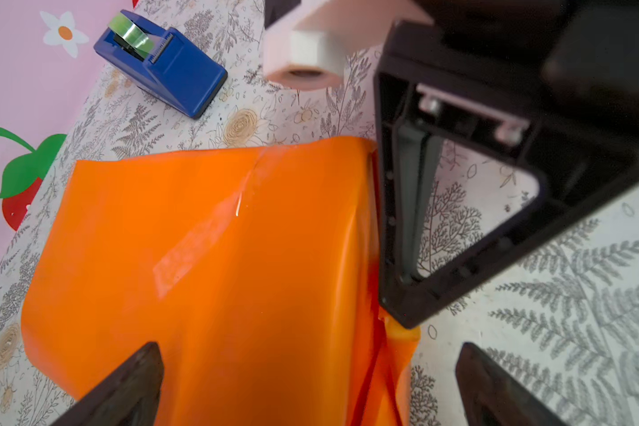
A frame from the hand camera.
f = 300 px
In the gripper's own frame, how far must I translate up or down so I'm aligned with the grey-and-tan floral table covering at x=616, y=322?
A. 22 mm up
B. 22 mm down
B. 22 mm down
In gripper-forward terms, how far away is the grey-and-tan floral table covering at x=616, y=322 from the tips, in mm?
30 mm
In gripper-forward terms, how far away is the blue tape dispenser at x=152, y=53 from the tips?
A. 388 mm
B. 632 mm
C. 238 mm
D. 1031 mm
C. 238 mm
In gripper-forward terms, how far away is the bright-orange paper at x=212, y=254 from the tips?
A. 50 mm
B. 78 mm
A. 50 mm
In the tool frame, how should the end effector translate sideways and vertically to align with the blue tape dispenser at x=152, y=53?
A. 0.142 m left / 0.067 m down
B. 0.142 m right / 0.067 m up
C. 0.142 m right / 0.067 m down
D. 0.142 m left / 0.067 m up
D. 0.142 m left / 0.067 m up
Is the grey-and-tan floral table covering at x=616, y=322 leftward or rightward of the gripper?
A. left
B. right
B. right
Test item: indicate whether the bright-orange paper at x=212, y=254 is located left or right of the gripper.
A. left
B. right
A. left
